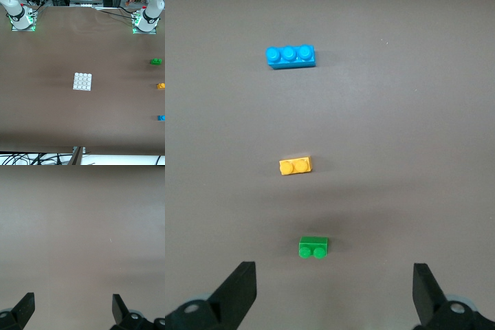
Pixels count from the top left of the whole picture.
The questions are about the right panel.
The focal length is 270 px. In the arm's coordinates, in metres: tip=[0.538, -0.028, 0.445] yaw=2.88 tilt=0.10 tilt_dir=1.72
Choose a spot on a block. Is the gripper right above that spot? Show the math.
Block: at (296, 166)
Where the gripper would land: (340, 159)
Gap right in the image: about -0.091 m
Gap up in the image: about -0.005 m
Image right, in the arm's axes = (cos(yaw), sin(yaw)) = (cos(2.88), sin(2.88)) = (-0.966, 0.259)
Image up, in the arm's axes = (-sin(yaw), cos(yaw)) = (-0.259, -0.966)
Move = gap right * image right + gap up * image up = -0.091 * (-0.966, 0.259) + (-0.005) * (-0.259, -0.966) = (0.089, -0.019) m
New position = tip + move = (0.538, -0.028) + (0.089, -0.019) = (0.627, -0.047) m
Length of the move = sqrt(0.089^2 + (-0.019)^2) = 0.091 m
Lined up (within 0.02 m)? 0.091 >= 0.02, so no
